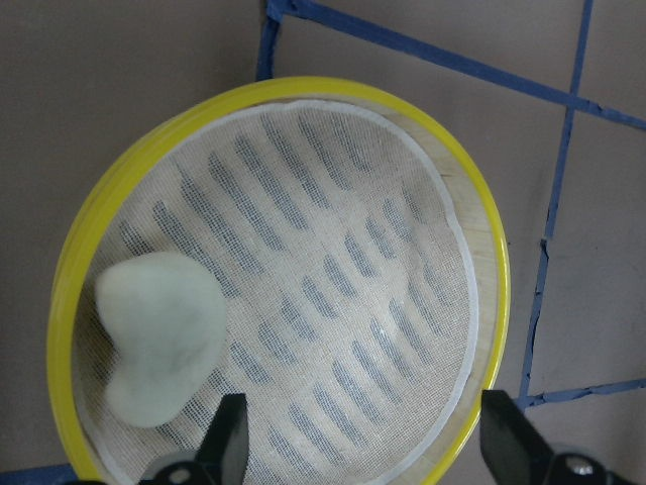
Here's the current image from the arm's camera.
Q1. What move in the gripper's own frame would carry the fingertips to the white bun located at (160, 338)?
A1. Left: 3.2 in, up: 0.6 in, forward: 1.4 in.

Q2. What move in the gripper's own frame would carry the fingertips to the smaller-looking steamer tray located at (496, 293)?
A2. Right: 3.3 in, up: 0.7 in, forward: 4.2 in.

